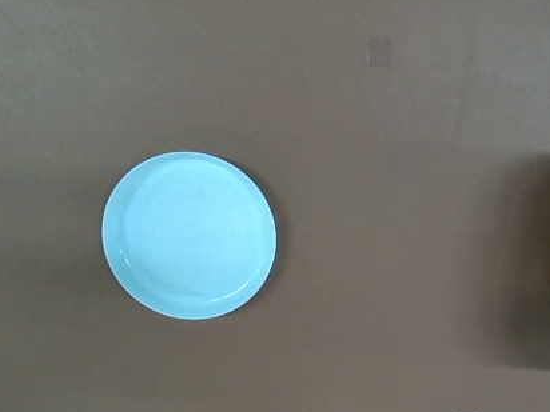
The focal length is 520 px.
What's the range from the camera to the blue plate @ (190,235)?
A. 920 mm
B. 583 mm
B
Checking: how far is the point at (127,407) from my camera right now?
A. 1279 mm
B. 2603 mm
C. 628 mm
C
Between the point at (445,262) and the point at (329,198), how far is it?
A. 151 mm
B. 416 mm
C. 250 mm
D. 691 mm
A
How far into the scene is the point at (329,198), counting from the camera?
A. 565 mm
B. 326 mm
A
